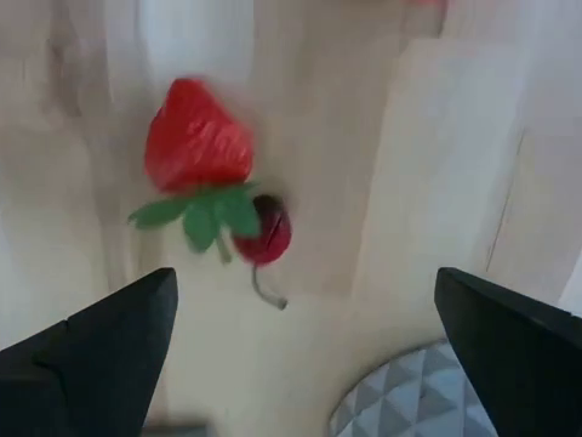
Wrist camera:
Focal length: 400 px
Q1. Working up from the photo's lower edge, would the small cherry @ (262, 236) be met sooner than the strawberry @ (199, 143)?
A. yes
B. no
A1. A.

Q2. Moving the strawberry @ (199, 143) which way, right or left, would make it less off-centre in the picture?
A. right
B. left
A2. A.

